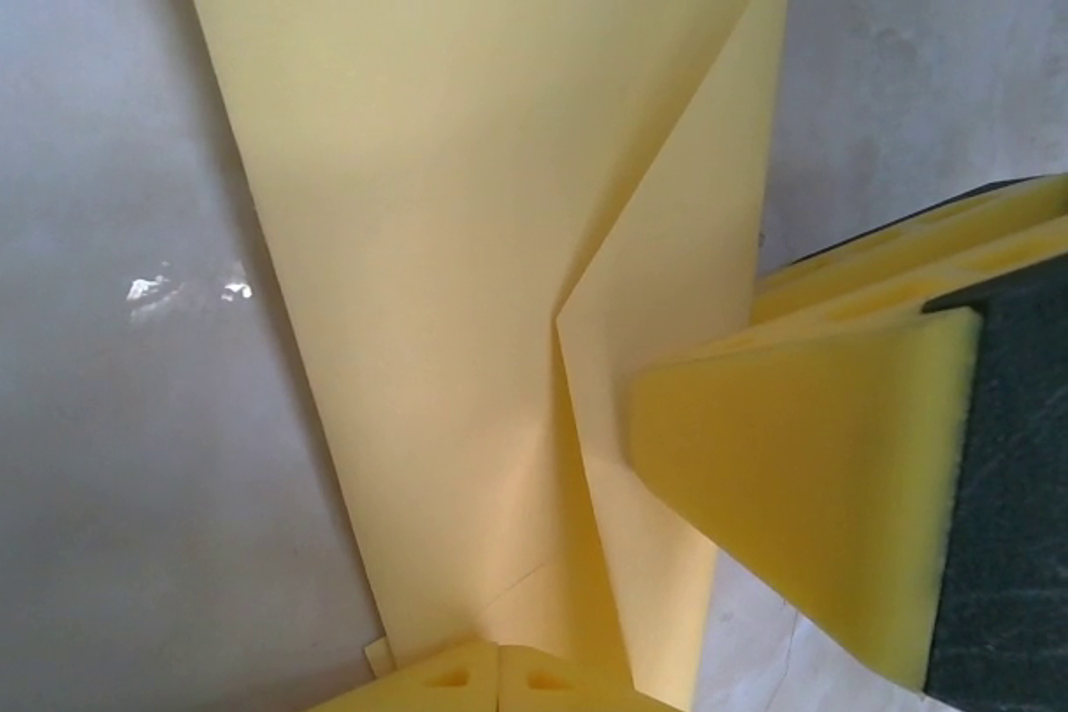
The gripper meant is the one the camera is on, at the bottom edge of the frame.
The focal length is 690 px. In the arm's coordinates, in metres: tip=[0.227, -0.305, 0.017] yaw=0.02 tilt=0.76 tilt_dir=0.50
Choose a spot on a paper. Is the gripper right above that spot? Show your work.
Paper: pixel (445, 153)
Spot straight below the gripper: (480, 668)
Error right in the image ≈ -0.007 m
Error up in the image ≈ 0.068 m
Image right, in the arm's axes = (cos(yaw), sin(yaw)) = (cos(0.02), sin(0.02)) = (1.000, 0.020)
Image up, in the arm's axes = (-sin(yaw), cos(yaw)) = (-0.020, 1.000)
Move = error right × image right + error up × image up = -0.007 × (1.000, 0.020) + 0.068 × (-0.020, 1.000) = (-0.008, 0.068) m
Target = tip + move = (0.227, -0.305) + (-0.008, 0.068) = (0.219, -0.237) m
Length of the move = √((-0.008)² + 0.068²) = 0.068 m
Lined up (within 0.02 m)? 0.068 ≥ 0.02, so no
